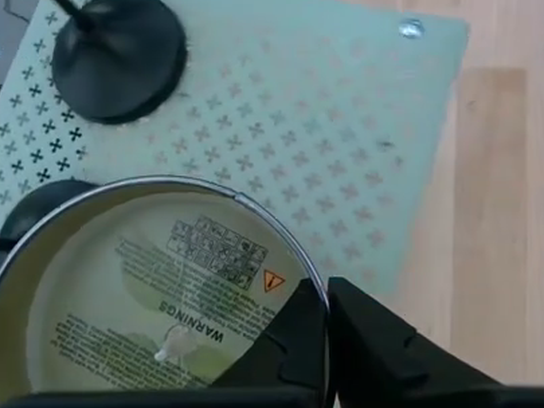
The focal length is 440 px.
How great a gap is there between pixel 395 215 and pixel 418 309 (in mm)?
143

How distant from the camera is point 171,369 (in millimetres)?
111

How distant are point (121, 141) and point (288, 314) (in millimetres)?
153

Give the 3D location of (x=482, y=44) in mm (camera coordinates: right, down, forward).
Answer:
(159, -120, 327)

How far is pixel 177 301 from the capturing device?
11.4cm

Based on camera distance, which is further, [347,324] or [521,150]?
[521,150]

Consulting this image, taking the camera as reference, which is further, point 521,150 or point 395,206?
point 521,150

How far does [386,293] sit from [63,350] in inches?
4.51

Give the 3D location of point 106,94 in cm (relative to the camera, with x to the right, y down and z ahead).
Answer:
(-7.6, -5.0, 20.3)

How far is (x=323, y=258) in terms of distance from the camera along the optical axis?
0.176 meters

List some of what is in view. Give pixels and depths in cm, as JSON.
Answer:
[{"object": "silver candle tin", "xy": [148, 322], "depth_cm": 11.3}]

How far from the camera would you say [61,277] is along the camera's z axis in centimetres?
11.1

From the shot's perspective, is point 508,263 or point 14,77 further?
point 508,263

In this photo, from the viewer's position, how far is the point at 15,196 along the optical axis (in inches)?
8.31

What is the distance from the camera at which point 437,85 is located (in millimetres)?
185

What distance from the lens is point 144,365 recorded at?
111 mm

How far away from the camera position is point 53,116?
218 mm

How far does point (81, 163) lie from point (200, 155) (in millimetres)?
60
